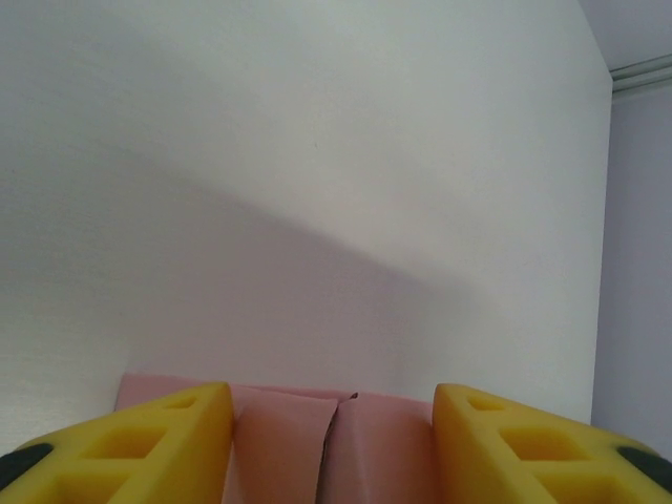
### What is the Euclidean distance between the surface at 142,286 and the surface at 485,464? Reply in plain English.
They're about 5.0 inches apart.

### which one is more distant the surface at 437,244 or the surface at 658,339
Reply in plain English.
The surface at 658,339 is further away.

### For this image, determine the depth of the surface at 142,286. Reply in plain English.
Depth: 5.8 inches.

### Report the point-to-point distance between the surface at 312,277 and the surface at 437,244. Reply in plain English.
About 4.6 inches apart.

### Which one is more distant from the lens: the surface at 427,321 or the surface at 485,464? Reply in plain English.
The surface at 427,321 is more distant.

